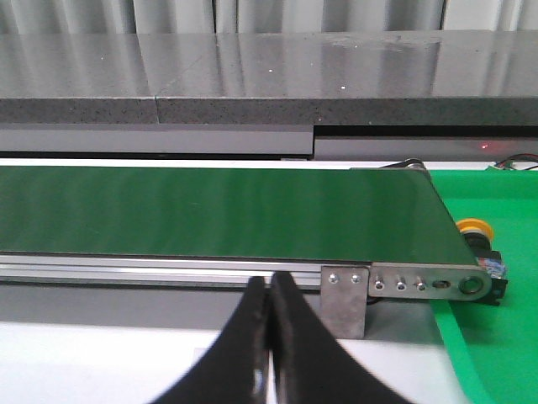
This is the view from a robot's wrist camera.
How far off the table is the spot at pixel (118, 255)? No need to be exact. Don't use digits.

Three inches

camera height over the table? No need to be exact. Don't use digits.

Ten inches

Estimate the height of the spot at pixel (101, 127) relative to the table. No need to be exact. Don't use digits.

Two inches

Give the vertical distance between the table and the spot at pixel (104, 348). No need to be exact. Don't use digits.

Zero inches

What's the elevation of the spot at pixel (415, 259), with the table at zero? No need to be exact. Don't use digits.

Three inches

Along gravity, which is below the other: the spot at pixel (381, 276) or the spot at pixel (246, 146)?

The spot at pixel (246, 146)

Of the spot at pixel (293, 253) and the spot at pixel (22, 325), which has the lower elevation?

The spot at pixel (22, 325)

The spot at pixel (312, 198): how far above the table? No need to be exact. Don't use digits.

Three inches

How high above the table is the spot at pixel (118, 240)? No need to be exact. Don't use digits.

Three inches

